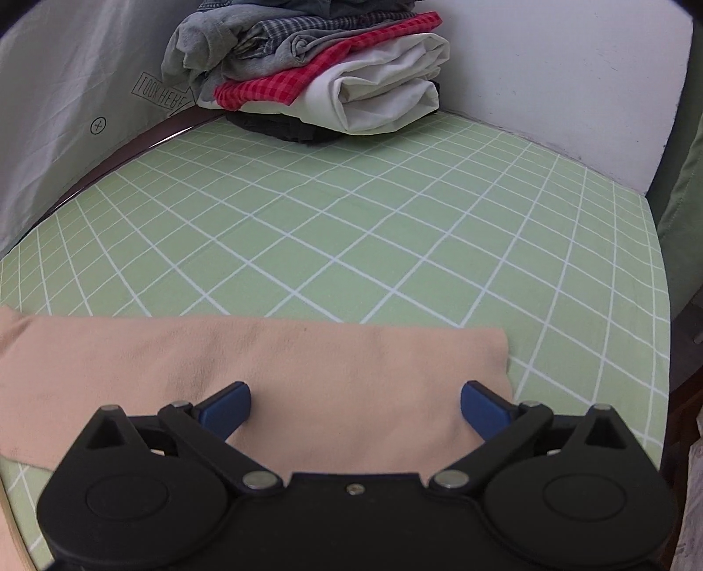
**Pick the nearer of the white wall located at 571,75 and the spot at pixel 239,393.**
The spot at pixel 239,393 is the nearer one.

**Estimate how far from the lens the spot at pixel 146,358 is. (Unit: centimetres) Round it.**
16 centimeters, roughly.

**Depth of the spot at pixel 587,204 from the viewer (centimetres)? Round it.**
Roughly 29 centimeters from the viewpoint.

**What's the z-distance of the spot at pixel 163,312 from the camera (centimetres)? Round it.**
Maybe 19 centimeters.

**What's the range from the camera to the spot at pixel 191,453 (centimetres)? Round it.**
Estimated at 6 centimeters.

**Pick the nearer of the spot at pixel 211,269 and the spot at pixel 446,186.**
The spot at pixel 211,269 is nearer the lens.

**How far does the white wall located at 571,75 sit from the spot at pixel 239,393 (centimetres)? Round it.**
~53 centimeters

